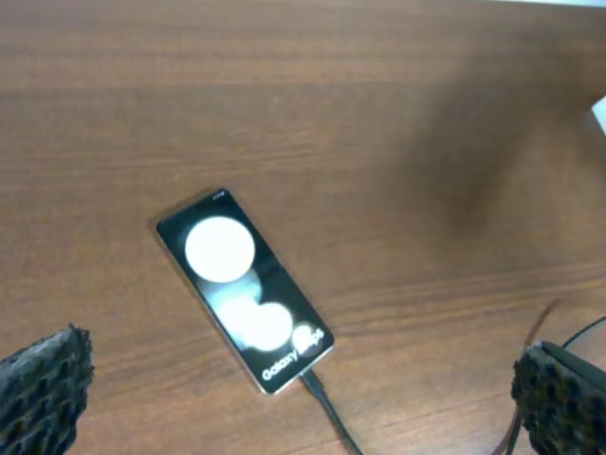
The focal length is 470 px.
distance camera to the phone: 36.9 cm.
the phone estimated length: 16.3 cm.
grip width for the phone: 6.8 cm.
